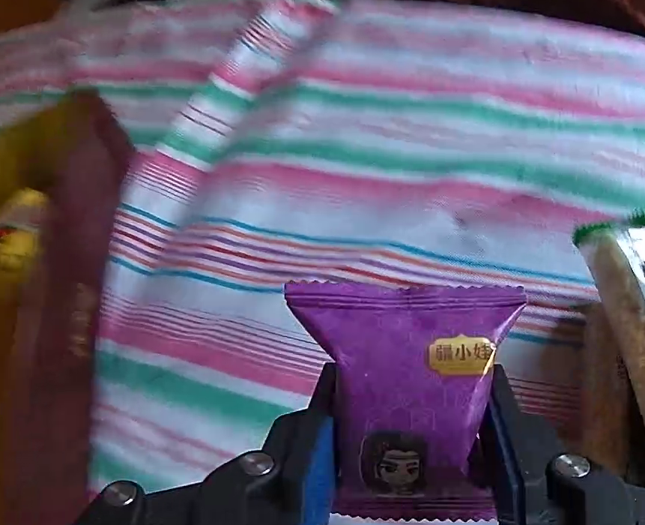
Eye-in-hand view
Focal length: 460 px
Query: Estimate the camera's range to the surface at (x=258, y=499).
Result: 7.4 centimeters.
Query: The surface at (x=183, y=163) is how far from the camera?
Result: 26.1 centimeters.
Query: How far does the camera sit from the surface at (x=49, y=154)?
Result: 26.6 centimeters.
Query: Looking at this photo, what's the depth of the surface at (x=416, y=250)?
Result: 19.3 centimeters.
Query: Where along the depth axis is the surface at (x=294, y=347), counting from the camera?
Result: 18.2 centimeters.
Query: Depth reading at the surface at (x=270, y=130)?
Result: 25.0 centimeters.
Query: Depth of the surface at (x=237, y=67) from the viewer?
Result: 29.6 centimeters.
